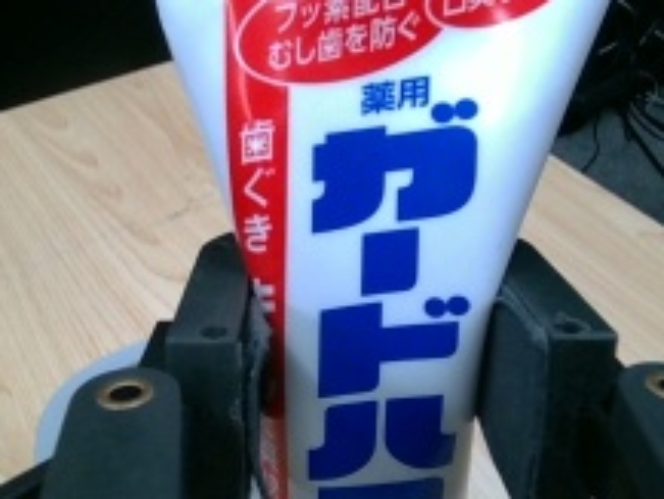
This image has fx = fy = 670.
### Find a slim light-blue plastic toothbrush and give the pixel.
no slim light-blue plastic toothbrush in this image

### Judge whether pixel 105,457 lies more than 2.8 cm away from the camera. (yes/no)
yes

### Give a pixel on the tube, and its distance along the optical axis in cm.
396,215, 7.6 cm

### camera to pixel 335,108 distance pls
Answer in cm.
about 7.1 cm

